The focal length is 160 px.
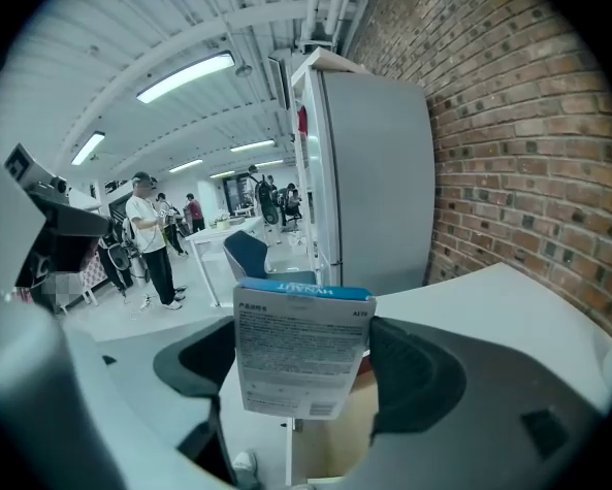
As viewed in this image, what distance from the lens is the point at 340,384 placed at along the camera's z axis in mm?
83

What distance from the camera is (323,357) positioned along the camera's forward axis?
0.079 meters

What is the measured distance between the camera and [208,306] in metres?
1.478

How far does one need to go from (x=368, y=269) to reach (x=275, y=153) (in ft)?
12.811

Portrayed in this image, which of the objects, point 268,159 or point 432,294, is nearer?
point 432,294

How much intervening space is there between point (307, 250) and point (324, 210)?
6.183 feet

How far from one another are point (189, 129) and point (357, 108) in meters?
3.513

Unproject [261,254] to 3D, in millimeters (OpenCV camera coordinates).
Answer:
(-322, 68, 1106)

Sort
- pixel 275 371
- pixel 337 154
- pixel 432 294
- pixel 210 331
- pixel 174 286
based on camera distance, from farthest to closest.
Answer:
pixel 174 286
pixel 337 154
pixel 432 294
pixel 275 371
pixel 210 331

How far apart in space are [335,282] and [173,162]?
5.311 metres

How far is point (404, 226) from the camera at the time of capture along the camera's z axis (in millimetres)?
630

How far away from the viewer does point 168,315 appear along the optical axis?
4.447ft

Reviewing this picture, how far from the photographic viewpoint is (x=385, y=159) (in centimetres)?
53.7

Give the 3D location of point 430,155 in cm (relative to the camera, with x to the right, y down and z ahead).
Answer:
(56.0, -40.0, 53.4)

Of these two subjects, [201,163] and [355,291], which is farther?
[201,163]

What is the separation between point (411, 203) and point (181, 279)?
302.2 cm

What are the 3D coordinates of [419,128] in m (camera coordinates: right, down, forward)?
(0.494, -0.503, 0.495)

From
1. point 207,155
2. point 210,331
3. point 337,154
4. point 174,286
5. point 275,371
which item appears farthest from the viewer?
point 207,155

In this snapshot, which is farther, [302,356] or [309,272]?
[309,272]

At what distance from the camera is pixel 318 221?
2.648 ft

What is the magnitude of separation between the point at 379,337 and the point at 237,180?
4344mm

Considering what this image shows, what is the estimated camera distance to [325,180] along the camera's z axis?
0.549 meters

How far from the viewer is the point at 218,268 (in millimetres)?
2324
